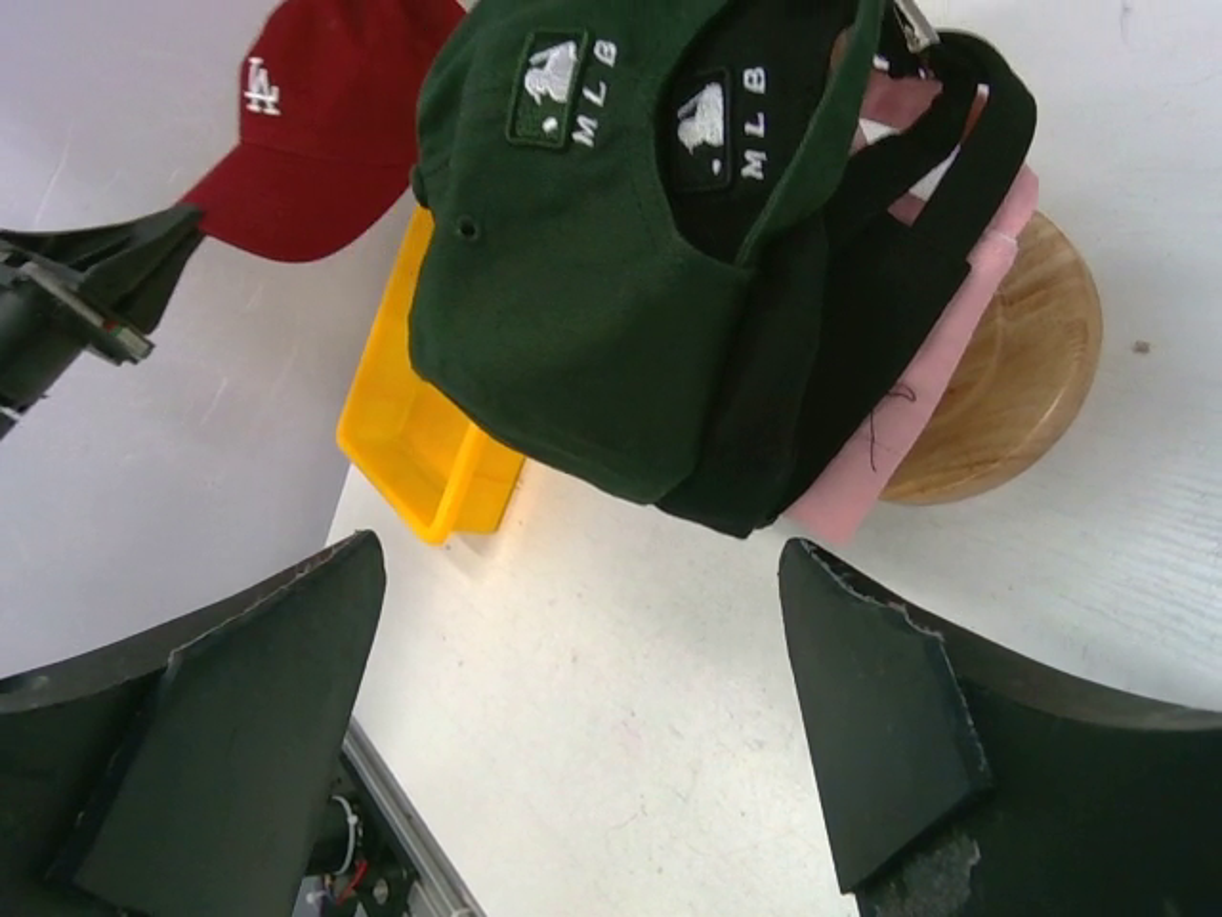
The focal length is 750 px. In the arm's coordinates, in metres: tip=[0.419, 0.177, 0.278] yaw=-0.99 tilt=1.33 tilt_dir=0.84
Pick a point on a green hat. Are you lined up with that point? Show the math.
Green hat: pixel (575, 323)
Where the gripper would land if lowered vertically: (1029, 649)
Gap right in the picture: about -0.019 m
Gap up in the picture: about 0.066 m
Picture right, in the arm's axes = (cos(yaw), sin(yaw)) = (cos(-0.99), sin(-0.99)) = (0.549, -0.836)
Picture up, in the arm's axes = (-sin(yaw), cos(yaw)) = (0.836, 0.549)
Move = gap right * picture right + gap up * picture up = -0.019 * (0.549, -0.836) + 0.066 * (0.836, 0.549) = (0.045, 0.052) m
Goal = tip + move = (0.419, 0.177) + (0.045, 0.052) = (0.464, 0.229) m
Distance to move = sqrt(0.045^2 + 0.052^2) = 0.069 m
Lined up (within 0.02 m)? 0.069 >= 0.02, so no
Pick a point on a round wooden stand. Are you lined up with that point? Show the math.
Round wooden stand: pixel (1020, 383)
Where the gripper would land if lowered vertically: (1029, 649)
Gap right in the picture: about 0.024 m
Gap up in the picture: about 0.109 m
Picture right, in the arm's axes = (cos(yaw), sin(yaw)) = (cos(-0.99), sin(-0.99)) = (0.549, -0.836)
Picture up, in the arm's axes = (-sin(yaw), cos(yaw)) = (0.836, 0.549)
Move = gap right * picture right + gap up * picture up = 0.024 * (0.549, -0.836) + 0.109 * (0.836, 0.549) = (0.104, 0.040) m
Goal = tip + move = (0.419, 0.177) + (0.104, 0.040) = (0.523, 0.217) m
Distance to move = sqrt(0.104^2 + 0.040^2) = 0.111 m
Lined up (within 0.02 m)? 0.111 >= 0.02, so no
